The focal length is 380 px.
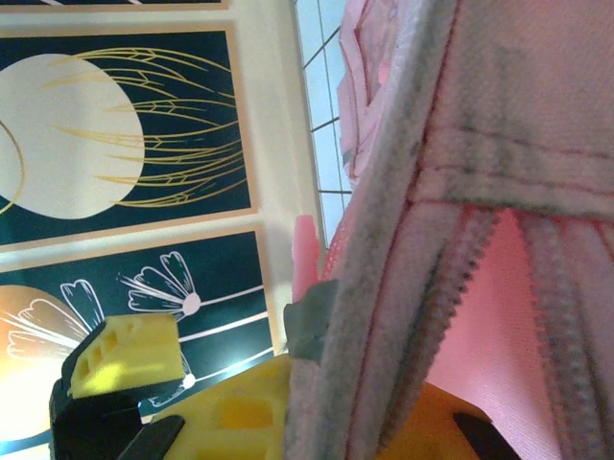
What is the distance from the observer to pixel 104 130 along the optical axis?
0.614 m

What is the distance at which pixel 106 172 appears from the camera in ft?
2.044

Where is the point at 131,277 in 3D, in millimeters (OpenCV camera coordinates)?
(-302, 75, 652)

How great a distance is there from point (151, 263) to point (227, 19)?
43.8 centimetres

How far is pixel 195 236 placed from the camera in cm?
67.1

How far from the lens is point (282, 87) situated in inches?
26.51

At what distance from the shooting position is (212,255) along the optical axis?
68.3cm

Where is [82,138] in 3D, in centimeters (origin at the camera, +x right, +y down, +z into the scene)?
(-36.2, -15.5, 60.9)

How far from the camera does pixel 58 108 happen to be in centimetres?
59.5

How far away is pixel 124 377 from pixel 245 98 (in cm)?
56.4

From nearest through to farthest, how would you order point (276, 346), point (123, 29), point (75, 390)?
1. point (75, 390)
2. point (123, 29)
3. point (276, 346)

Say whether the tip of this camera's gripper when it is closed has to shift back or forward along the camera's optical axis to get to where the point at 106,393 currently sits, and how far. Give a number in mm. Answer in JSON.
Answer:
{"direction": "forward", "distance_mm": 101}

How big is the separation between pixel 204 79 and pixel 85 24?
0.192 m

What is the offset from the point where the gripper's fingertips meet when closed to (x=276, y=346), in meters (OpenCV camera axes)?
(-0.060, 0.184, 0.641)

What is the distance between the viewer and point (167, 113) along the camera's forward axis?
63.5 cm

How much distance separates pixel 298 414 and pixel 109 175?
0.663m

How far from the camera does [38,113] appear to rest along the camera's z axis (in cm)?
58.9

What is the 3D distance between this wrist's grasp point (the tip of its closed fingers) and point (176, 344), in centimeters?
13.1

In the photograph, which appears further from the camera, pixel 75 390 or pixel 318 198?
pixel 318 198

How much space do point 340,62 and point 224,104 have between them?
0.863 ft

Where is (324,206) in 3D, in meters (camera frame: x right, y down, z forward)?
(0.030, -0.046, 0.629)

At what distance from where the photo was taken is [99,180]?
622mm

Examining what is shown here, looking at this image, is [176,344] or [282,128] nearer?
[176,344]

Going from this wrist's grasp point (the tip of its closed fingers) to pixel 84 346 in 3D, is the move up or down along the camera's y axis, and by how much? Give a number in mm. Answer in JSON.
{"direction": "down", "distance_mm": 25}

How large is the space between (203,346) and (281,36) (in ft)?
1.884

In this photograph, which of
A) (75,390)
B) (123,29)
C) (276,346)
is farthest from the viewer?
(276,346)

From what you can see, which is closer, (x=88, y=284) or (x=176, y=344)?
(x=176, y=344)
